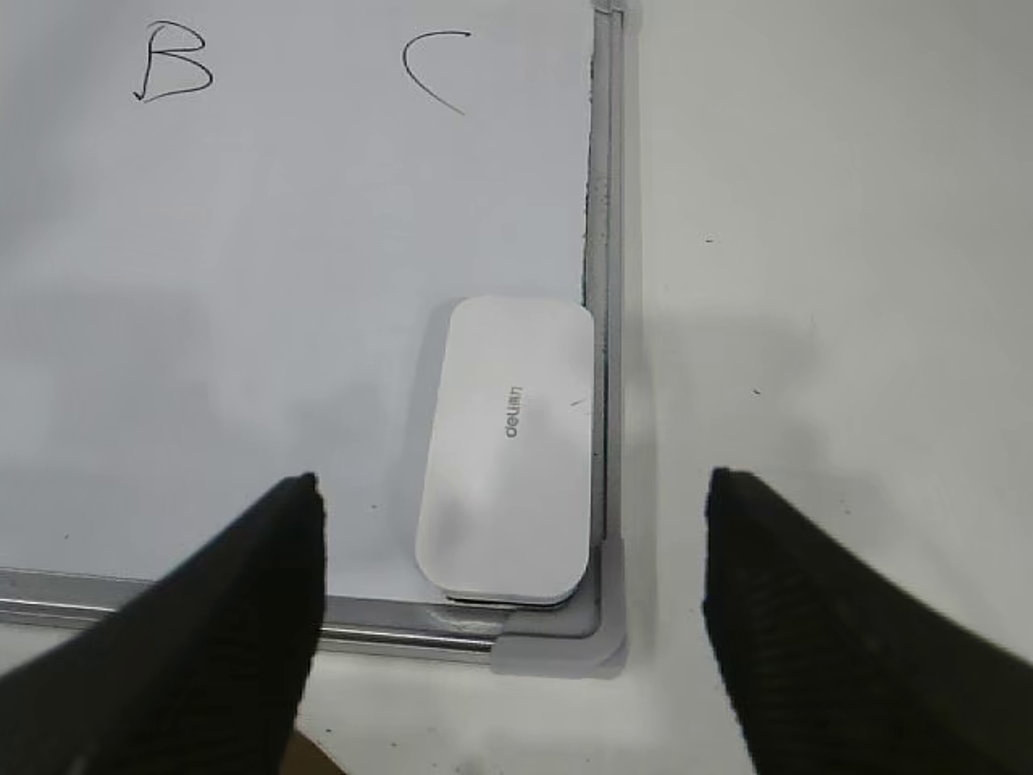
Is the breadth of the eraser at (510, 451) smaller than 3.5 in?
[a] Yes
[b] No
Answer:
[a]
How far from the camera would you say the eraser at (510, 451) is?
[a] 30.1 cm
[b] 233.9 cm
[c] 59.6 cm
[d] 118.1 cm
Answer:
[a]
